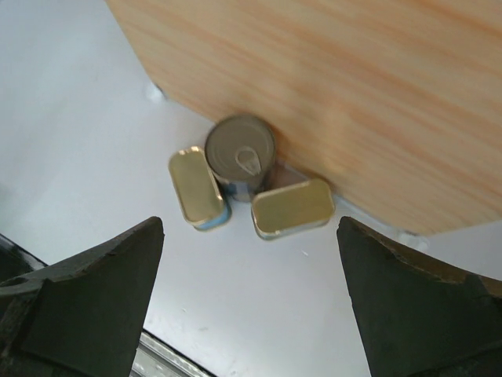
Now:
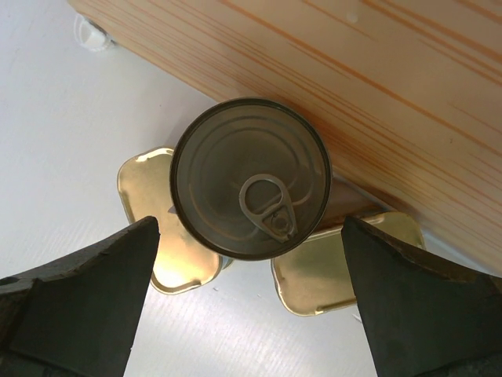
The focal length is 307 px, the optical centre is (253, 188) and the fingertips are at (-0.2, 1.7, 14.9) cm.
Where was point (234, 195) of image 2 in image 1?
[233, 156]
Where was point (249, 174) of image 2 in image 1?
[240, 147]
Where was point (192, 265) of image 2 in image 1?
[208, 208]
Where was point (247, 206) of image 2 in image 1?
[239, 161]
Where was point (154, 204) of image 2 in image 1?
[189, 176]
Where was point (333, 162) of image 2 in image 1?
[284, 156]
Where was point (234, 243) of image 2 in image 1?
[233, 176]
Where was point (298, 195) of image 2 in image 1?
[261, 155]
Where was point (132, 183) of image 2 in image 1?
[177, 165]
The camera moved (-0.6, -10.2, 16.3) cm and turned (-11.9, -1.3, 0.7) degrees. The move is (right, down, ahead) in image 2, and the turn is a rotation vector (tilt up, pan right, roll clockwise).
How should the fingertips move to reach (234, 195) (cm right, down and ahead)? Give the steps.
Same point in image 1: (233, 156)
Lens distortion: small
Without the rotation = (233, 156) rotated by (11.9, 1.3, -0.7) degrees = (238, 89)
Disparity in y = 89 - 195 = -106 px
Pixels from centre = 89 - 188 = -99 px
Depth = (focal length * move down - pixels from centre * move ahead) / disparity = (307 * (-10.2) - (-99) * 16.3) / (-106) = (-3131.4 - (-1613.7)) / (-106) = -1517.7 / (-106) = 14.3 cm
Right of the camera = (x - centre x) * depth / focal length = (234 - 253) * 14.3 / 307 = -0.9 cm
Down from the camera = (y - centre y) * depth / focal length = (195 - 188) * 14.3 / 307 = 0.3 cm
Offset = (right, down, depth) - fingertips = (-0.9, 0.3, 14.3) - (-0.2, 1.7, 14.9) = (-0.7, -1.4, -0.6) cm
Would closing now pinch that exact spot? maybe
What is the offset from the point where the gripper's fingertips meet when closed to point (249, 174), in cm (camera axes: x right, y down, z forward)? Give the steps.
Same point in image 1: (240, 147)
Lens distortion: small
Without the rotation = (240, 147) rotated by (11.9, 1.3, -0.7) degrees = (246, 79)
Disparity in y = 79 - 174 = -95 px
Pixels from centre = 79 - 188 = -109 px
Depth = (focal length * move down - pixels from centre * move ahead) / disparity = (307 * (-10.2) - (-109) * 16.3) / (-95) = (-3131.4 - (-1776.7)) / (-95) = -1354.7 / (-95) = 14.3 cm
Right of the camera = (x - centre x) * depth / focal length = (249 - 253) * 14.3 / 307 = -0.2 cm
Down from the camera = (y - centre y) * depth / focal length = (174 - 188) * 14.3 / 307 = -0.7 cm
Offset = (right, down, depth) - fingertips = (-0.2, -0.7, 14.3) - (-0.2, 1.7, 14.9) = (0.0, -2.4, -0.6) cm
Would closing now pinch that exact spot? no
